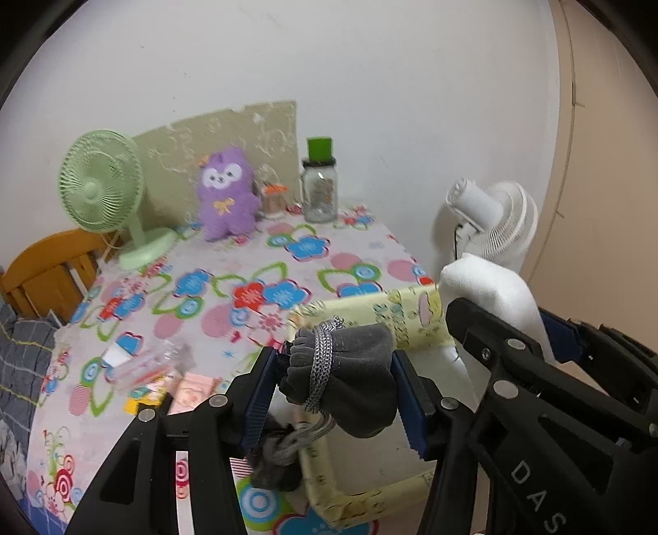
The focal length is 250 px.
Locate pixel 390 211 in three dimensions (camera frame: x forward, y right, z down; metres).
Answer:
(0.741, 0.180, -0.233)

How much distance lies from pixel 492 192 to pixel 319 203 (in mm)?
537

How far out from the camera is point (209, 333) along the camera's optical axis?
0.309 m

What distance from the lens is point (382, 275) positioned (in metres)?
0.403

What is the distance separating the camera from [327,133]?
560 mm

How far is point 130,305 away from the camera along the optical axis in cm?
35.3

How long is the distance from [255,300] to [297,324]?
0.623 ft

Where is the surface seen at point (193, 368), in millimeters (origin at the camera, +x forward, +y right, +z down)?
(264, -168, 99)

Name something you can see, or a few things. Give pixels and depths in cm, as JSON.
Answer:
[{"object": "green cap", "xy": [319, 149], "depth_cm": 46.1}]

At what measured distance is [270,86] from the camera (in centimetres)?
45.0

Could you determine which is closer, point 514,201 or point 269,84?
point 269,84

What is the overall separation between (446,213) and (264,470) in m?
0.875

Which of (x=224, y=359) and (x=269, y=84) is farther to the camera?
(x=269, y=84)

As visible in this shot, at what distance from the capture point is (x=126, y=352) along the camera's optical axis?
0.262 meters

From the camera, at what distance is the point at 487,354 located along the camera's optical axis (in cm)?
7.8

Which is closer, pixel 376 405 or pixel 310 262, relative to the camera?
pixel 376 405

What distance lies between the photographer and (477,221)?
615 mm

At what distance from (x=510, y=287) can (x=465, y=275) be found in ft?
0.073
